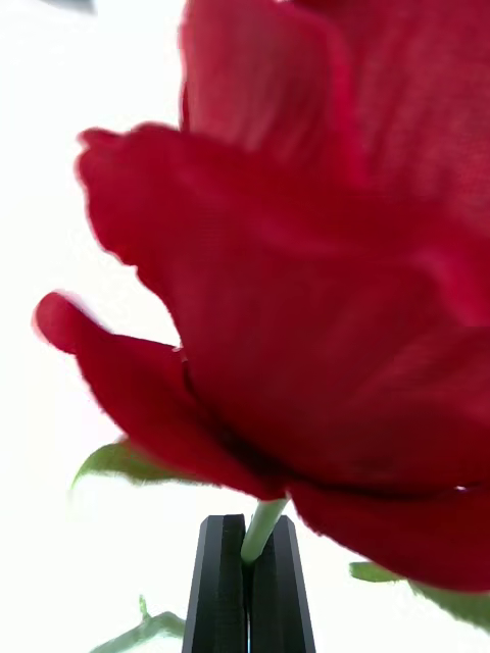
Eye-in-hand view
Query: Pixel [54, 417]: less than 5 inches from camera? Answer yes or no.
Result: No.
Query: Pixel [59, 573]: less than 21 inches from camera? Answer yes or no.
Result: Yes.
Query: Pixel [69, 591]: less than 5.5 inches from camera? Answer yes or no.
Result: No.
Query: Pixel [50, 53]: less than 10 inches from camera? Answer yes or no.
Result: Yes.
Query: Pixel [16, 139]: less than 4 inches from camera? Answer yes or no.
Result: No.
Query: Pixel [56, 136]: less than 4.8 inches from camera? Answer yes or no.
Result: No.
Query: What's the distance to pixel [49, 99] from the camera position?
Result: ~8 inches.
